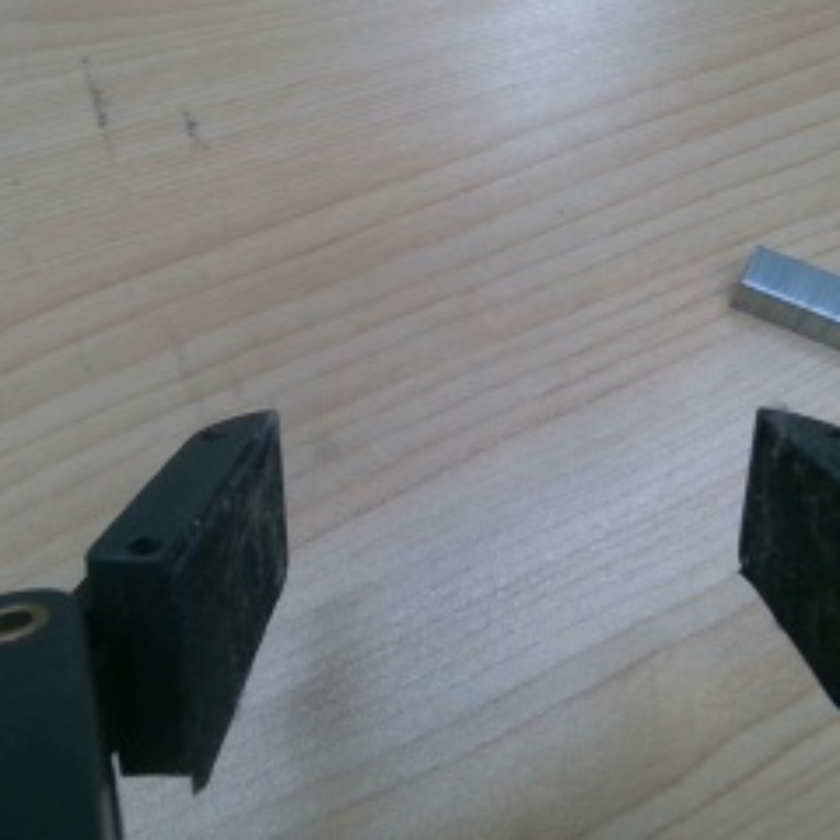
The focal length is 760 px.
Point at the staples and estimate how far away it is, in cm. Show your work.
Pixel: (827, 306)
Edges: (814, 338), (838, 276)
Apparent size = √((838 − 814)² + (338 − 276)²) = 66 px
True size ≈ 1.4 cm
Distance = focal length × true size / apparent size = 760 × 1.4 / 66 = 16.1 cm
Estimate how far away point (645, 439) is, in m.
0.154
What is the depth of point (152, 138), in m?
0.193
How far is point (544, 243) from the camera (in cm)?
17.8
